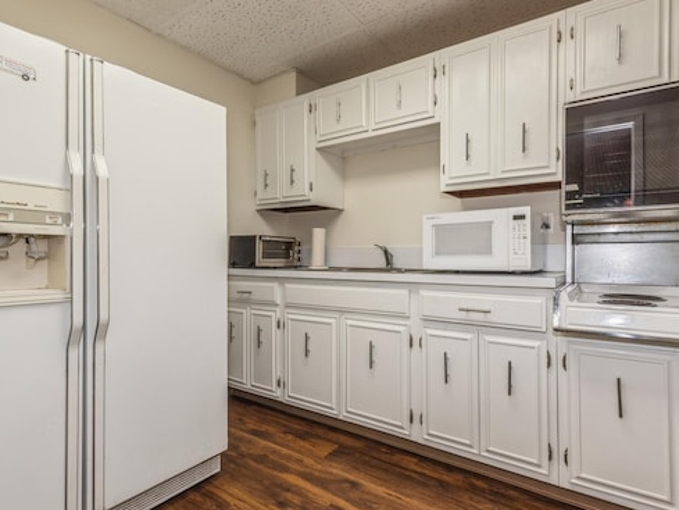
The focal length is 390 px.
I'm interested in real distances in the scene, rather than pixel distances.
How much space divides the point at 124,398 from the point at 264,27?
2.22m

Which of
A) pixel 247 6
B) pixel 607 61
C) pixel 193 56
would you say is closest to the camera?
pixel 607 61

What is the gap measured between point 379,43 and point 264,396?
250 centimetres

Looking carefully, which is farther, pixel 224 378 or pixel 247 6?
pixel 247 6

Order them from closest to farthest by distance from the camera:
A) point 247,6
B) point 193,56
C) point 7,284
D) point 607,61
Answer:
point 7,284
point 607,61
point 247,6
point 193,56

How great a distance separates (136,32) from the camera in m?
2.60

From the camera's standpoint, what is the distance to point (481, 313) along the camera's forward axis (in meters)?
1.73

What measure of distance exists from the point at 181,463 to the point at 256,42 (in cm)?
252

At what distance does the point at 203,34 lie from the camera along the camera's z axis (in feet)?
8.63

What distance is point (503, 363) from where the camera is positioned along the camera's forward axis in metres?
1.67

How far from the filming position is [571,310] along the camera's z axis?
4.46 feet

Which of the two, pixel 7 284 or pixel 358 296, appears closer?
pixel 7 284

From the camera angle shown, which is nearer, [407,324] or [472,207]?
[407,324]

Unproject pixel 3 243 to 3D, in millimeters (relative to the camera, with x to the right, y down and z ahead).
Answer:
(-1034, -35, 1322)

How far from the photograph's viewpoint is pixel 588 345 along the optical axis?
57.1 inches

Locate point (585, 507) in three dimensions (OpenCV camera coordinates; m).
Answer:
(1.01, 1.03, 1.48)

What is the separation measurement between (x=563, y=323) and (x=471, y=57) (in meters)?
1.50

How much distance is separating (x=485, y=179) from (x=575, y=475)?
1422mm

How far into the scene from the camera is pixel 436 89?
220cm

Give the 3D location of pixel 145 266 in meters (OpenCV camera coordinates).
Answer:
(-0.74, 0.04, 1.58)

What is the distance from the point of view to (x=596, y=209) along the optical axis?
165 centimetres

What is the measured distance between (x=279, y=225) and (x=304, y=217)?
0.25 metres

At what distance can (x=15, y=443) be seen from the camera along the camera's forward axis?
130cm
